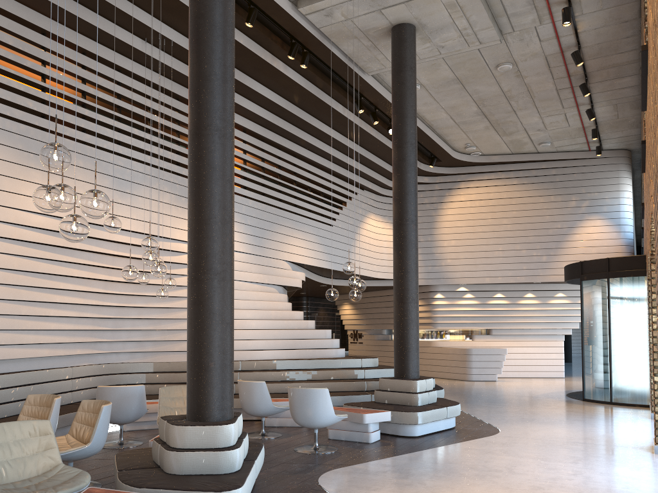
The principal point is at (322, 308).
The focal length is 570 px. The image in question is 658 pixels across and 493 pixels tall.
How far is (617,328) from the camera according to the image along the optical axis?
10605 mm

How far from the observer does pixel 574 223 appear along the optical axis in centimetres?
1508

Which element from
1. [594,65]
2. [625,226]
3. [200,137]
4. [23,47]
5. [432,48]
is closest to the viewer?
[200,137]

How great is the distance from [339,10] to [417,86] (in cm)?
318

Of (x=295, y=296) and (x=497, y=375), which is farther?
(x=295, y=296)

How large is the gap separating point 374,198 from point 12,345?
1073cm

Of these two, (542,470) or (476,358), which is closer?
(542,470)

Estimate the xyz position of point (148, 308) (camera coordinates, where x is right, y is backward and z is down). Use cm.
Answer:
(-279, -911, 1)

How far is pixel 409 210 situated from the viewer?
27.4 feet

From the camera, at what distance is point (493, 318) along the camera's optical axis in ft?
54.2

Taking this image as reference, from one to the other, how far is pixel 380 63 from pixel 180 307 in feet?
17.6

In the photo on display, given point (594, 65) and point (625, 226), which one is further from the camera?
point (625, 226)

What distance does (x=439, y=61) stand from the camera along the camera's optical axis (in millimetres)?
9958

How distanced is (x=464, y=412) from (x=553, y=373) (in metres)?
8.08

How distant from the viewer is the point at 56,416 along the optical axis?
566 centimetres

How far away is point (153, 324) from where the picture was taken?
30.3 feet

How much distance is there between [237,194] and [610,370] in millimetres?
7753

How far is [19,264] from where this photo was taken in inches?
270

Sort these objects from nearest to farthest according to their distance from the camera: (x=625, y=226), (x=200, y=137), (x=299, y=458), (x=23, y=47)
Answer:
(x=200, y=137) < (x=299, y=458) < (x=23, y=47) < (x=625, y=226)

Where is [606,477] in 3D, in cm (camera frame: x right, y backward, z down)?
(272, -542, 162)

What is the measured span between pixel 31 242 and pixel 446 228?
1157 centimetres

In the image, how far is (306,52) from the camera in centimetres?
921

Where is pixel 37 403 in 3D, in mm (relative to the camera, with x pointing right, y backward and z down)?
(-2975, -5918, 1001)
